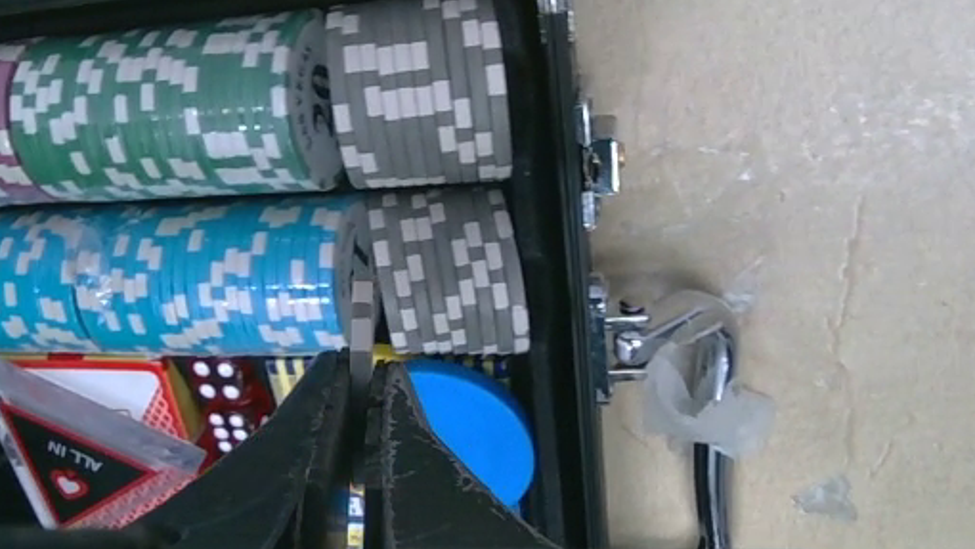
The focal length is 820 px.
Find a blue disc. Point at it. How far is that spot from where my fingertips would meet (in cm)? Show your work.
Where the fingertips would meet: pixel (364, 372), depth ~ 14.8 cm
Blue disc: pixel (484, 419), depth ~ 19.7 cm
Forward = object depth - fingertip depth = 19.7 - 14.8 = 4.9 cm
Right of the fingertips ~ 2.6 cm
Down from the fingertips ~ 2.0 cm
Straight-line distance = sqrt(forward**2 + right**2 + down**2) = sqrt(4.9**2 + 2.6**2 + 2.0**2) = 5.9 cm
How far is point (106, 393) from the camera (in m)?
0.241
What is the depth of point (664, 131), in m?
0.196
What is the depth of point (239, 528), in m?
0.074
